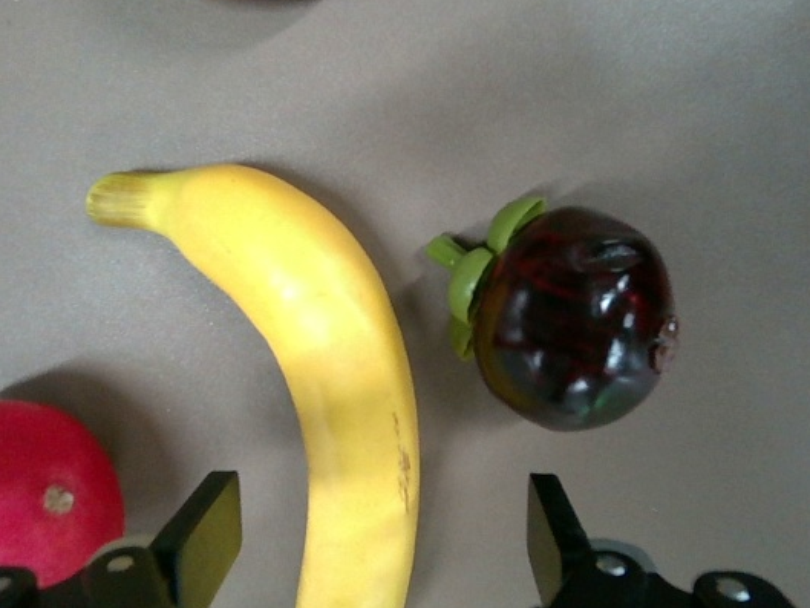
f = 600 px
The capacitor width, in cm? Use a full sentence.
I can't tell, because I don't see any capacitor.

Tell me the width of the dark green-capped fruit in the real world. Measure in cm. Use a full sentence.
Width-wise, the dark green-capped fruit comes in at 5.1 centimeters.

